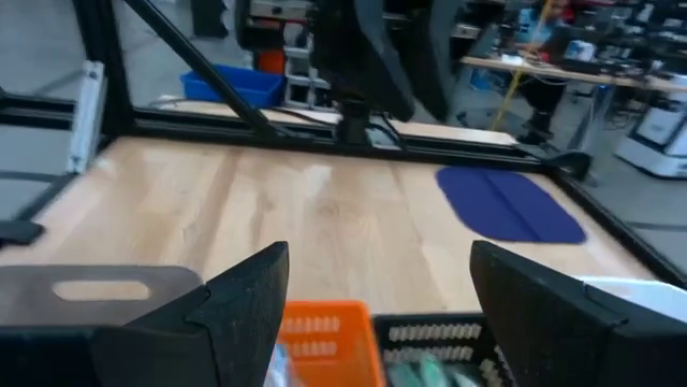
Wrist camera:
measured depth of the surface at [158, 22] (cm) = 44.4
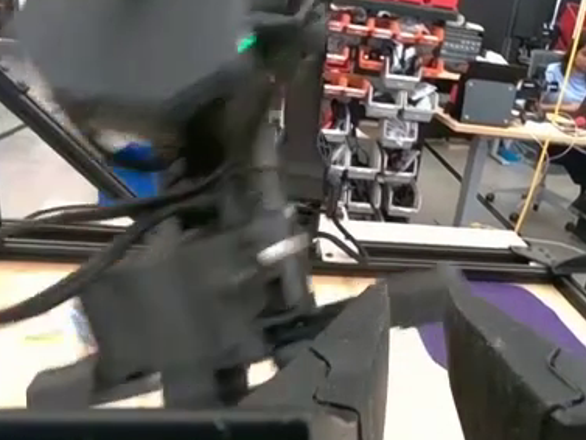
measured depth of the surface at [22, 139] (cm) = 365.4
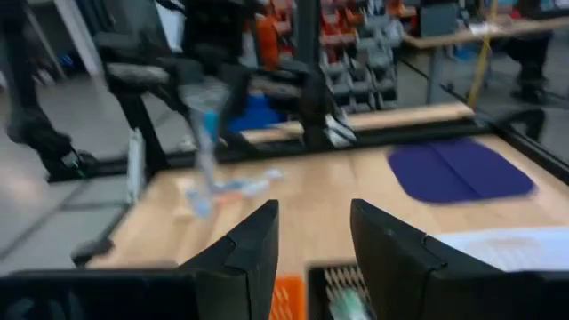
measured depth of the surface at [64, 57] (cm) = 486.6
